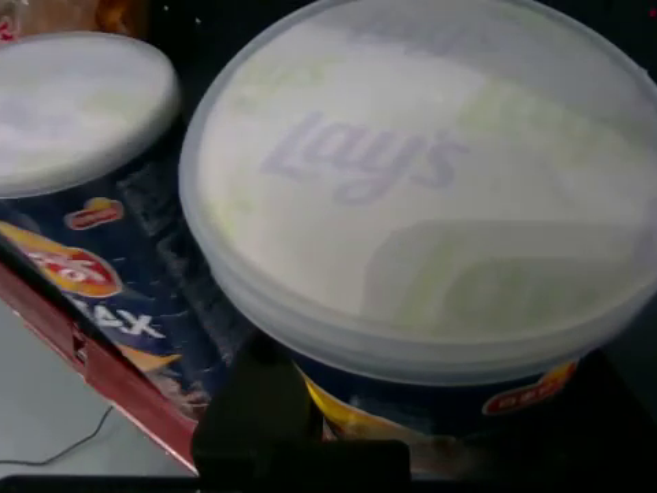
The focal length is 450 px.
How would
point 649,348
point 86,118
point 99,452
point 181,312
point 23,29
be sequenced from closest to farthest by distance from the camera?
point 86,118 < point 181,312 < point 649,348 < point 23,29 < point 99,452

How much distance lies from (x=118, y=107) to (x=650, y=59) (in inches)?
11.43

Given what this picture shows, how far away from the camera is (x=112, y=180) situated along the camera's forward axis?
0.111m

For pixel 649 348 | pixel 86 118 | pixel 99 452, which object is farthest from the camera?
pixel 99 452

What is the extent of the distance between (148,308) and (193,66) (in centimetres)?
43.6

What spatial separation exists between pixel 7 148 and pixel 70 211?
18mm

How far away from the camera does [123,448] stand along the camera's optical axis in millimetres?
1147

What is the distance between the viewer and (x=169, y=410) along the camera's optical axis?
285 millimetres

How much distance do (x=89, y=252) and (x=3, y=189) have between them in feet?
0.091

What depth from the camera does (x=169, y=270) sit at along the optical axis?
143 millimetres

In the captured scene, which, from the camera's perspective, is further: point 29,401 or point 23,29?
point 29,401

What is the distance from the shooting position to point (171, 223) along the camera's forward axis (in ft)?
0.432

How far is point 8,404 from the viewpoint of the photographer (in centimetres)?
123.5

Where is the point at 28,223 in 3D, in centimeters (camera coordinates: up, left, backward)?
(0.6, 7.3, -11.7)

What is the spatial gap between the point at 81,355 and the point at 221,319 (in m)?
0.205

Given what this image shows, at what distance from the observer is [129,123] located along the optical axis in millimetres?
109

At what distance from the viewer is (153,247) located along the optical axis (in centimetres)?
13.3

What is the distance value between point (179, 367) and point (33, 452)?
1.264m

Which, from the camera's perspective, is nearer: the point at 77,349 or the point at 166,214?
the point at 166,214

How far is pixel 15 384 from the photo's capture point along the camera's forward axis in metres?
1.259

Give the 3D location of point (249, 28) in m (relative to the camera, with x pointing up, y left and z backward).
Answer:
(0.216, 0.077, -0.456)

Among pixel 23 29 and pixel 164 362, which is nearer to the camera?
pixel 164 362

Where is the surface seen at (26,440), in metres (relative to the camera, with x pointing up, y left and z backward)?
(-0.481, 0.745, -1.187)
